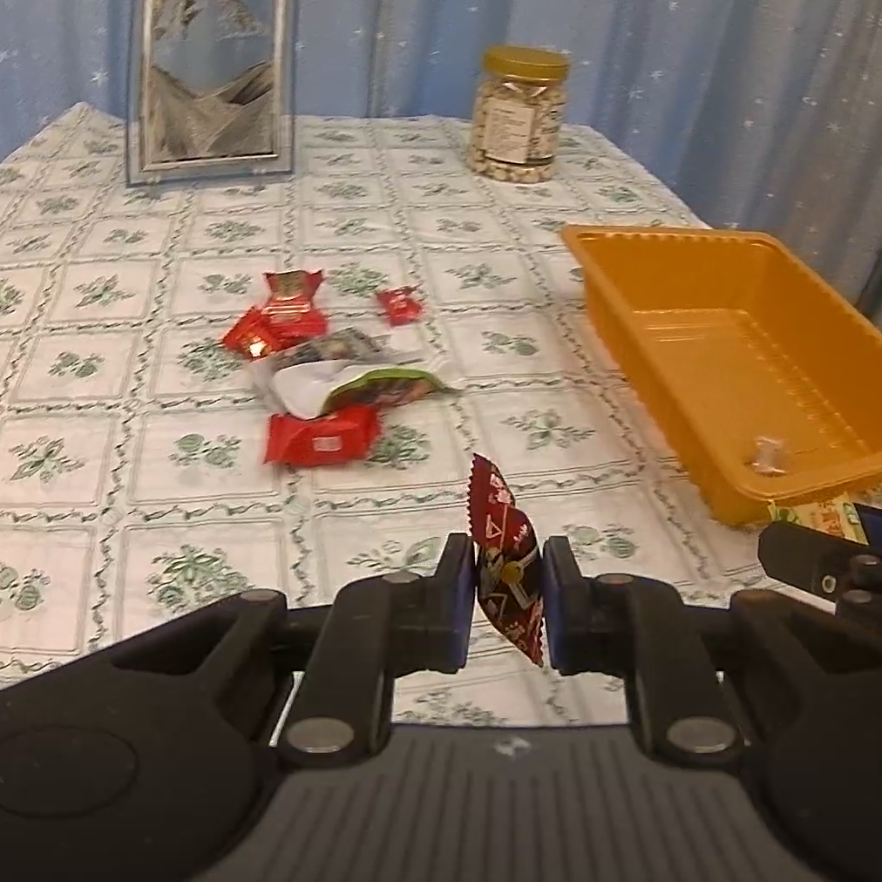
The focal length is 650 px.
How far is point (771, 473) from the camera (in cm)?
37.7
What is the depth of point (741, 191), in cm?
105.9
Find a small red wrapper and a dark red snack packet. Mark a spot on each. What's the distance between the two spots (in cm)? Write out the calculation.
Small red wrapper: pixel (332, 439), depth ≈ 32.9 cm
Dark red snack packet: pixel (506, 546), depth ≈ 14.1 cm
Difference across the image ≈ 9.2 cm
Depth difference = 32.9 - 14.1 = 18.8 cm
Total distance = √(difference across the image² + depth difference²) = √(9.2² + 18.8²) = 20.9 cm
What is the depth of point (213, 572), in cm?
27.6
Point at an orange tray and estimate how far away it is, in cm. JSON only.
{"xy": [734, 341], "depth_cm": 50.9}
